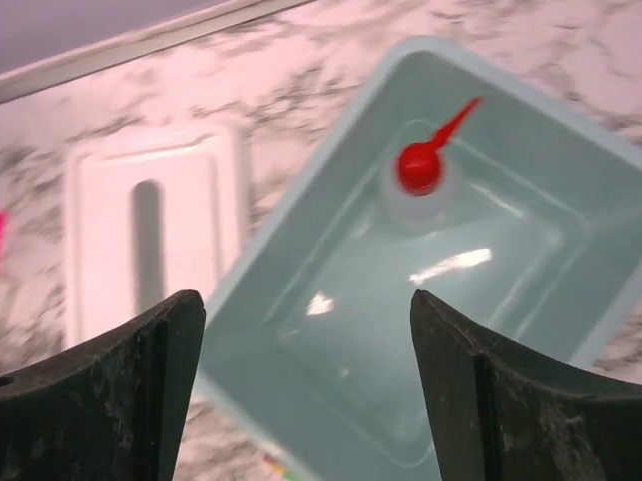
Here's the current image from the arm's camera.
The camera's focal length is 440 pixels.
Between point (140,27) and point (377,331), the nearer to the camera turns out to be point (377,331).
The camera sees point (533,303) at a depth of 369mm.
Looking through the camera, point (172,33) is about 500mm away.
